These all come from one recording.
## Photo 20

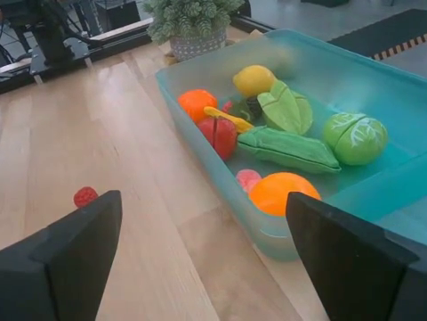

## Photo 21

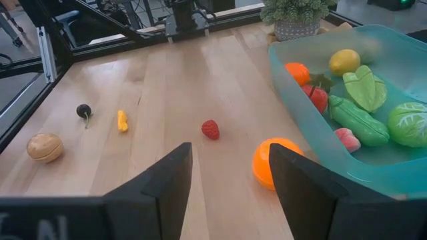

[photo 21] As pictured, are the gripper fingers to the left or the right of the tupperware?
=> Left
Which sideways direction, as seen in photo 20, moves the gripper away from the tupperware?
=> Left
